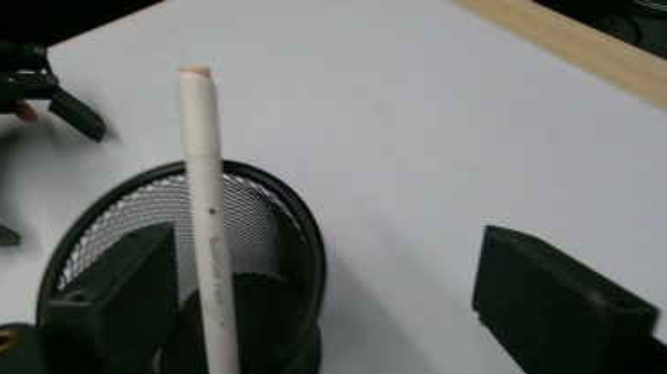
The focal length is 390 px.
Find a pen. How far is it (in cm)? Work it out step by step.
Position in the image: (206, 235)
Opposite edges: (194, 234), (226, 230)
Size in the image = √((226 − 194)² + (234 − 230)²) = 32 px
Physical size ≈ 1.1 cm
Depth = focal length × physical size / size in the image = 390 × 1.1 / 32 = 13.4 cm
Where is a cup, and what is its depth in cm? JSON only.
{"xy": [267, 210], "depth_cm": 15.6}
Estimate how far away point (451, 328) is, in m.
0.200
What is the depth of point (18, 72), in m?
0.266
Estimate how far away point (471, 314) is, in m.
0.203
